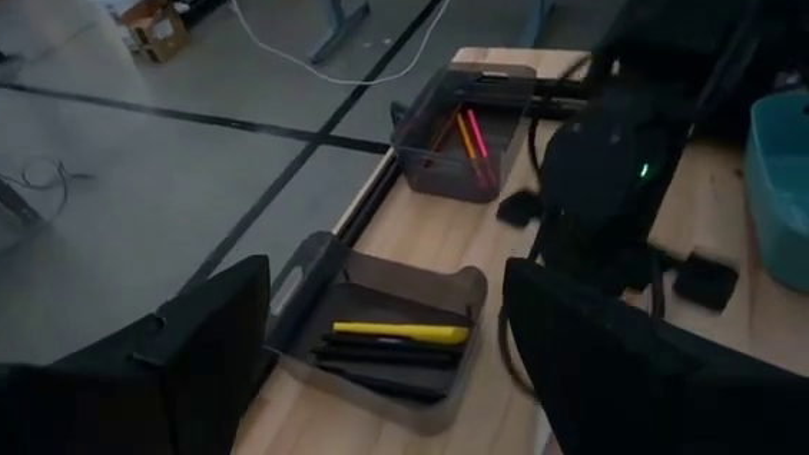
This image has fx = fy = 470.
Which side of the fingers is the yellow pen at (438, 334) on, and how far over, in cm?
7.1 centimetres right.
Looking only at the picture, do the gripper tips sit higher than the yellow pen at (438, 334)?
Yes.
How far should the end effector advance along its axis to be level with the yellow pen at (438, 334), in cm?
28.1 centimetres.
